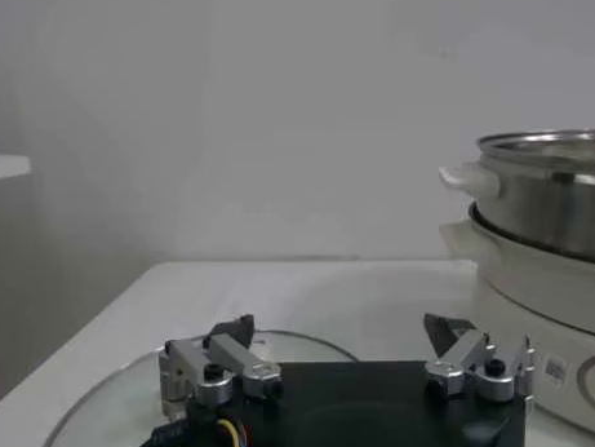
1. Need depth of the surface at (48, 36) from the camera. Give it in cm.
66.9 cm from the camera.
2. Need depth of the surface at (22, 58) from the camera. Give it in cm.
68.3 cm from the camera.
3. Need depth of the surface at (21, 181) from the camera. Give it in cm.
74.4 cm from the camera.
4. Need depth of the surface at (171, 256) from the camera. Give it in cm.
75.8 cm from the camera.
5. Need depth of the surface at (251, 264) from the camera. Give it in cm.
71.7 cm from the camera.
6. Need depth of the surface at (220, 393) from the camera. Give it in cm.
15.2 cm from the camera.
